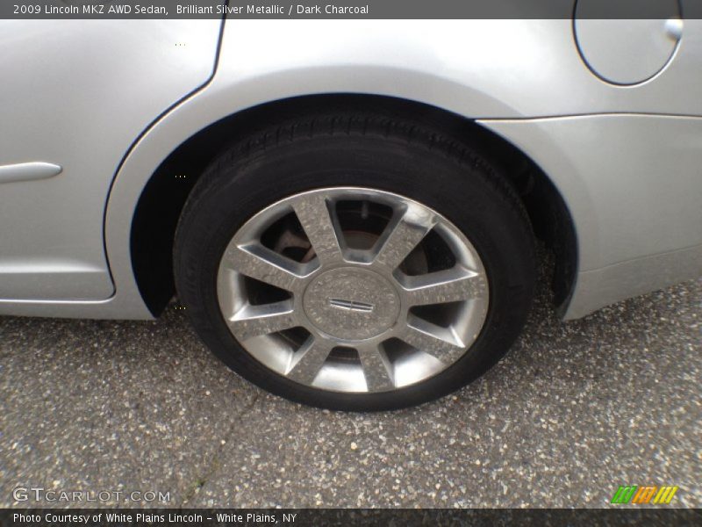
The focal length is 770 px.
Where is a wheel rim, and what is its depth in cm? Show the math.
Location: (354, 290)
Endpoints: (217, 279), (488, 300)
Span in the image = √((488 - 217)² + (300 - 279)²) = 272 px
Real span ≈ 51.2 cm
Distance = focal length × real span / span in the image = 770 × 51.2 / 272 = 144.9 cm
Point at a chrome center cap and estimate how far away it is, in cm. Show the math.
Location: (351, 303)
Endpoints: (303, 299), (399, 307)
Span in the image = √((399 - 303)² + (307 - 299)²) = 96 px
Real span ≈ 18.0 cm
Distance = focal length × real span / span in the image = 770 × 18.0 / 96 = 144.4 cm
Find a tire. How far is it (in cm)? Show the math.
Location: (384, 177)
Endpoints: (176, 243), (534, 270)
Span in the image = √((534 - 176)² + (270 - 243)²) = 359 px
Real span ≈ 62.1 cm
Distance = focal length × real span / span in the image = 770 × 62.1 / 359 = 133.2 cm
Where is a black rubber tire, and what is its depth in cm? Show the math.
Location: (368, 167)
Endpoints: (182, 214), (532, 246)
Span in the image = √((532 - 182)² + (246 - 214)²) = 351 px
Real span ≈ 59.5 cm
Distance = focal length × real span / span in the image = 770 × 59.5 / 351 = 130.5 cm
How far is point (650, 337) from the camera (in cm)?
171.7
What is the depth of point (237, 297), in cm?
144.6
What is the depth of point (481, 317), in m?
1.422
